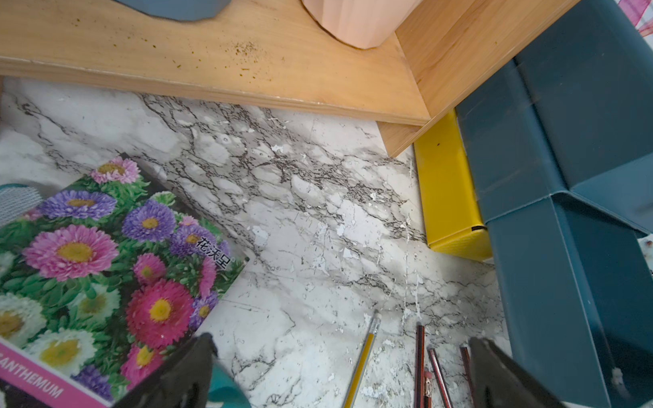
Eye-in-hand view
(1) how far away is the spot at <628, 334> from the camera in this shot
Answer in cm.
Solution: About 26.2 centimetres from the camera.
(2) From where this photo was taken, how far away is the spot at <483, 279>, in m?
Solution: Approximately 0.345 metres.
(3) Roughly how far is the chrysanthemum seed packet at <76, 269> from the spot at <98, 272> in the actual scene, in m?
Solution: 0.010 metres
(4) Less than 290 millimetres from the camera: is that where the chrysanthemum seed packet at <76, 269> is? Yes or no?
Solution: yes
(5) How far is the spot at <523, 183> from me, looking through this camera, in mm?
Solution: Depth: 228 millimetres.
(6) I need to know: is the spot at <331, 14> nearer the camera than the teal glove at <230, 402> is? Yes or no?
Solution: no
